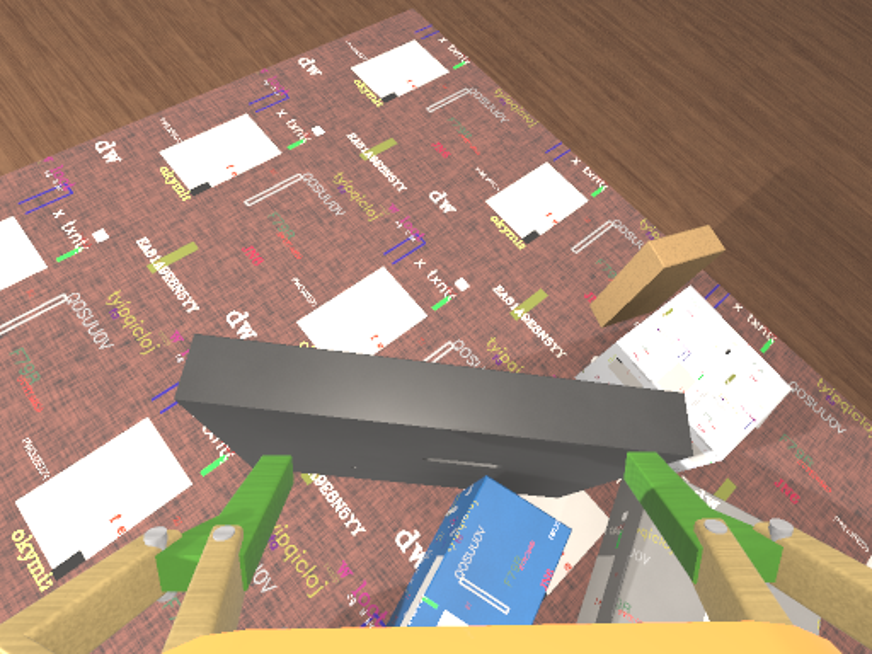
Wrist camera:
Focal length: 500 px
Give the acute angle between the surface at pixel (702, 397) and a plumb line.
90°
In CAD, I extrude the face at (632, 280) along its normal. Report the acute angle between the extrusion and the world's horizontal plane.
0°
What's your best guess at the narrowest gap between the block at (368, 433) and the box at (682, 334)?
5.2 centimeters
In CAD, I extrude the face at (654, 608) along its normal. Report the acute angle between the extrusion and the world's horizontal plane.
90°
